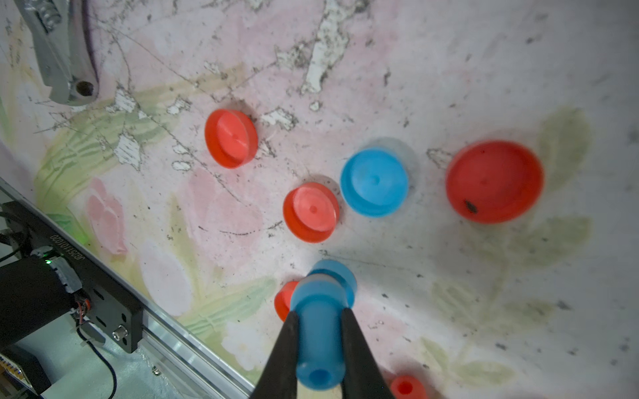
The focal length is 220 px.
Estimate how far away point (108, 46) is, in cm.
12.8
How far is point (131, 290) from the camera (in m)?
0.208
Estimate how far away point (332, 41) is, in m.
0.085
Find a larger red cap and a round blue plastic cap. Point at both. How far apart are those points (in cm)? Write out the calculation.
Larger red cap: pixel (494, 181), depth ≈ 7.7 cm
Round blue plastic cap: pixel (375, 181), depth ≈ 9.3 cm
Offset across the image ≈ 3.7 cm
Depth offset = 9.3 - 7.7 = 1.6 cm
Total distance = √(offset across the image² + depth offset²) = √(3.7² + 1.6²) = 4.0 cm
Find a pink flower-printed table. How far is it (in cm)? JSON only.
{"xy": [518, 328], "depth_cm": 9.1}
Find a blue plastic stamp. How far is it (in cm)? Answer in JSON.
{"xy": [323, 293], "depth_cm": 9.2}
